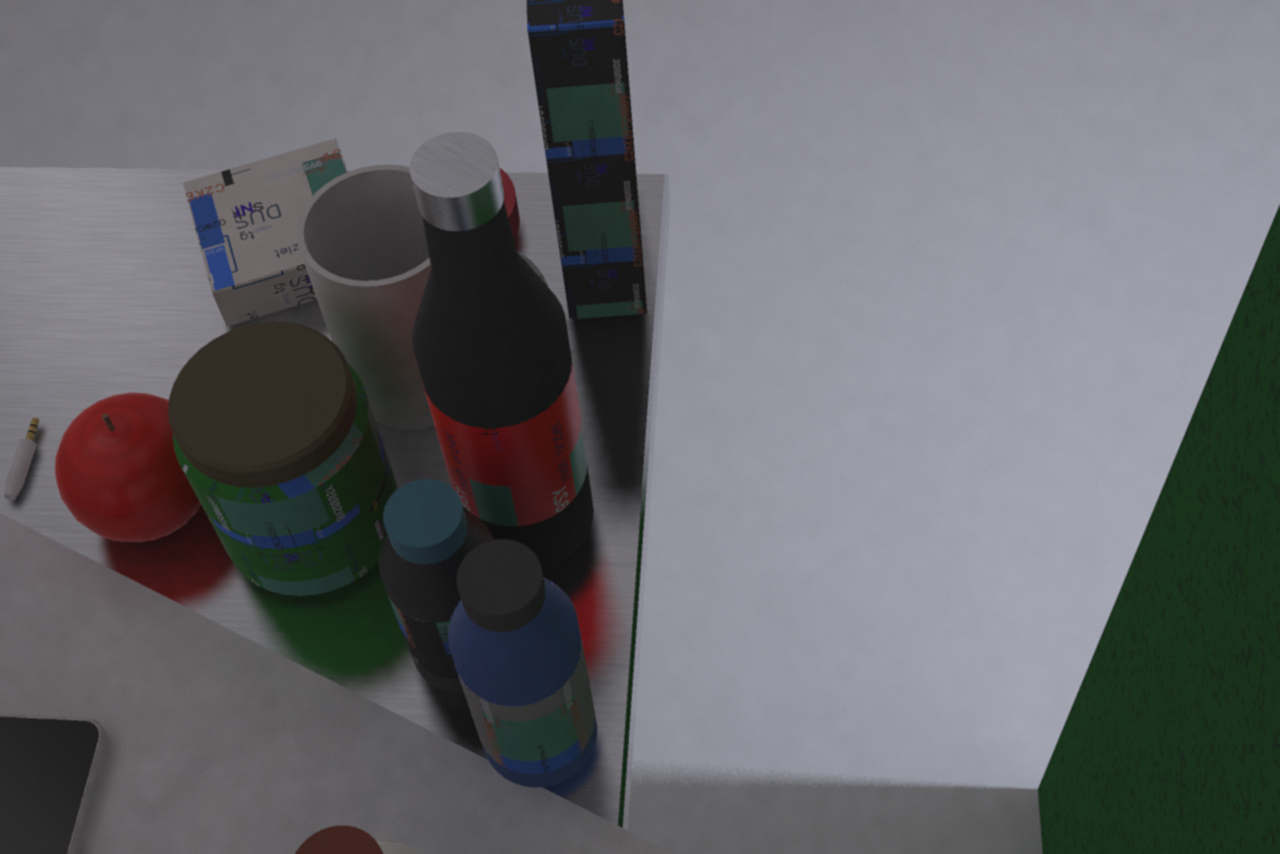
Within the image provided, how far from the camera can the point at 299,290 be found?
80.3 centimetres

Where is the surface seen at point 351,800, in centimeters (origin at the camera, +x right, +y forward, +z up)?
(-11.9, 66.4, -15.4)

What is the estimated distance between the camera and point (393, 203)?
0.731 m

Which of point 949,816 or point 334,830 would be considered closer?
point 334,830

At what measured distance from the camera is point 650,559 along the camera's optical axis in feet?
5.628

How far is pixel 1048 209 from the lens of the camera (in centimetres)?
195.6

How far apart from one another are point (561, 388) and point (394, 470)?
0.504 feet

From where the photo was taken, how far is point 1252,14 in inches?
83.58

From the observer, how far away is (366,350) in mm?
717

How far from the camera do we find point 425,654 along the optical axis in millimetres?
663

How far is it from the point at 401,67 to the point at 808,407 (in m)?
0.762

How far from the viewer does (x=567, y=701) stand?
24.06 inches

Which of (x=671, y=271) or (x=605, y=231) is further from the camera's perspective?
(x=671, y=271)

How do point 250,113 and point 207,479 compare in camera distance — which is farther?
point 250,113

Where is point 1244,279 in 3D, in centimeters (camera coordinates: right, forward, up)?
(70.5, 188.1, 17.2)

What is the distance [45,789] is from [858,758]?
40.89 inches

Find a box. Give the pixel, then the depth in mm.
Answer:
[259, 229], 804 mm

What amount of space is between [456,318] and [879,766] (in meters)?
1.096
